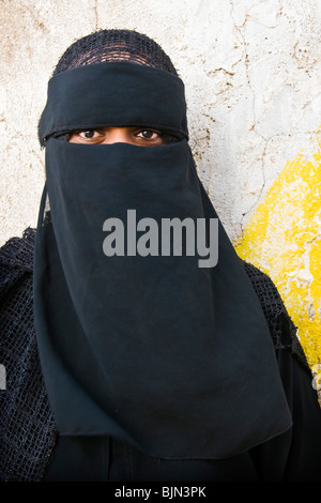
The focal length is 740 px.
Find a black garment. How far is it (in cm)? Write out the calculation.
Pixel: (147, 300)
Edges: (82, 69), (192, 457)
Span in pixels = √((192 − 82)² + (457 − 69)²) = 403 px
Physical span ≈ 48.2 cm
Distance from the camera = focal length × physical span ÷ span in pixels = 740 × 48.2 ÷ 403 = 88.5 cm
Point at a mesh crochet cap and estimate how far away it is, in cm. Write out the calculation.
Pixel: (115, 50)
Edges: (65, 50), (163, 50)
Span in pixels = 163 − 65 = 98 px
Physical span ≈ 13.0 cm
Distance from the camera = focal length × physical span ÷ span in pixels = 740 × 13.0 ÷ 98 = 98.2 cm
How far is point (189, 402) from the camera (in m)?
0.85
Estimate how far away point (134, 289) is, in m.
0.86
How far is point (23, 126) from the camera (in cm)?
123.7
